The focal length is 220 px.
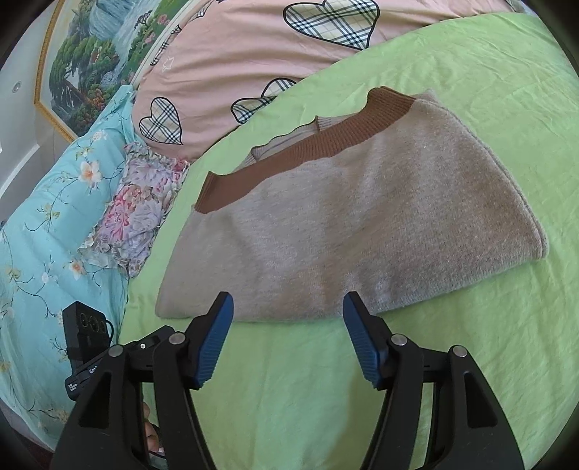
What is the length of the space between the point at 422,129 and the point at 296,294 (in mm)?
193

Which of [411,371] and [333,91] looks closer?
[411,371]

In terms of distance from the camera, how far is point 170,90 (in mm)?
473

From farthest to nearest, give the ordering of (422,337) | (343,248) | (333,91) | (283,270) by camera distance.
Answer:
(333,91) > (283,270) > (343,248) > (422,337)

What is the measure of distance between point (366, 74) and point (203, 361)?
47.7 centimetres

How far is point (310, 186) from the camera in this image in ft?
0.786

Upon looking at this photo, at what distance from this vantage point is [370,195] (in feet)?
0.594

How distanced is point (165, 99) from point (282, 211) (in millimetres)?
593

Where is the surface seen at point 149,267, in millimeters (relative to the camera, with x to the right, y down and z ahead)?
(-378, 78, 526)

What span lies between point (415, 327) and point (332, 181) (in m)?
0.162

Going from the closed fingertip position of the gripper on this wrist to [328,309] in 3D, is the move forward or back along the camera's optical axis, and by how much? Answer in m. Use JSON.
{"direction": "forward", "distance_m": 0.037}

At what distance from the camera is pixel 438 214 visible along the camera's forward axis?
0.125m

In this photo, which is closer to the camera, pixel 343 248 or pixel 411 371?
pixel 411 371

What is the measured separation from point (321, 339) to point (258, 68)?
1.853 feet

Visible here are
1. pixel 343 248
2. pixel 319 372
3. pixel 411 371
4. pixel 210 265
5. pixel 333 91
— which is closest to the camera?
pixel 411 371

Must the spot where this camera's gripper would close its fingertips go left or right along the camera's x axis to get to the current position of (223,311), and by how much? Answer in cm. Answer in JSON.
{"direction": "left", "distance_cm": 3.2}

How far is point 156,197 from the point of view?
0.644 m

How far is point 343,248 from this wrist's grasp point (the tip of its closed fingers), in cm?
7.4

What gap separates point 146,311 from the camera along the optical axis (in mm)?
382

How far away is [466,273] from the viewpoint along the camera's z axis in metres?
0.096

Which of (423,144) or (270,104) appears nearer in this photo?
(423,144)

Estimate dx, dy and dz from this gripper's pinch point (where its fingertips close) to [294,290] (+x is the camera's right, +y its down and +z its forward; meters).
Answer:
(0.005, 0.009, 0.067)

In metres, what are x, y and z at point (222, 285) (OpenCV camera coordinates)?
(-0.076, 0.054, 0.251)

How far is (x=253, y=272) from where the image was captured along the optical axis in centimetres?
23.6

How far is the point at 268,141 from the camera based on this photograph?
0.403 metres

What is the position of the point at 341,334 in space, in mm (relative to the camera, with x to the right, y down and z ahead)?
(40, 71, 153)

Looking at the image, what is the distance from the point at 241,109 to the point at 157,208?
1.339ft
